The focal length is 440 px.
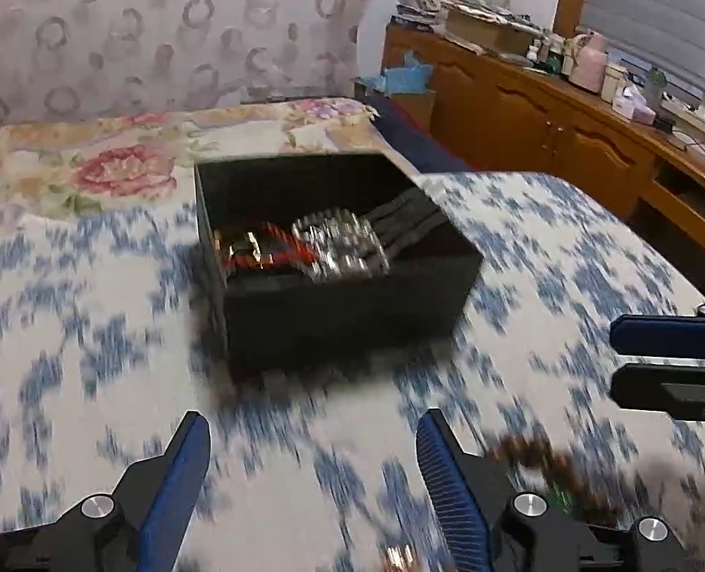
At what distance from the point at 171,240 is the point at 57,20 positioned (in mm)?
1821

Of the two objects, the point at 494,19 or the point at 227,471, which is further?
the point at 494,19

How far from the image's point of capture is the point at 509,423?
20.7 cm

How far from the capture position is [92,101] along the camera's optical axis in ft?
5.209

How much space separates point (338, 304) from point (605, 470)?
6.45 inches

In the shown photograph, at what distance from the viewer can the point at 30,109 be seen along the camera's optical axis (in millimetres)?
1443

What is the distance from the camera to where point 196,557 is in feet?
0.443

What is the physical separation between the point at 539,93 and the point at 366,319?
1.546m

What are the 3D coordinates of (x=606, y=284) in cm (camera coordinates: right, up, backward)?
(21.2, 0.4, -32.5)

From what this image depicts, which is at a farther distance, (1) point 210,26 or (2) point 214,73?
(2) point 214,73

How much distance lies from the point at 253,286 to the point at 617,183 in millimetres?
1410

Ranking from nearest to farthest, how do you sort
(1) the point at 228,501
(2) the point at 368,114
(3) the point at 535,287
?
(1) the point at 228,501 → (3) the point at 535,287 → (2) the point at 368,114

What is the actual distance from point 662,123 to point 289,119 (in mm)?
1350

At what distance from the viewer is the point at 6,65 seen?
1.261 m

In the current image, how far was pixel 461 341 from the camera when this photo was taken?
0.813 ft

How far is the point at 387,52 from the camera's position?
2099mm

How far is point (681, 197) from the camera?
1046mm

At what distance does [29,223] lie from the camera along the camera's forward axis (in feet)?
2.067

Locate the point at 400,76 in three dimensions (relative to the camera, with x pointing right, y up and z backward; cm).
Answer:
(22.4, 91.8, -178.5)

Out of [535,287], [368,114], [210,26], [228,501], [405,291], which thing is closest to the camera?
[228,501]

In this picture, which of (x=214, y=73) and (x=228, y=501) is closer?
(x=228, y=501)

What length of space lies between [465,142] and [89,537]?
6.282ft

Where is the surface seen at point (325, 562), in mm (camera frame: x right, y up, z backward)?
(-8, -104, -143)
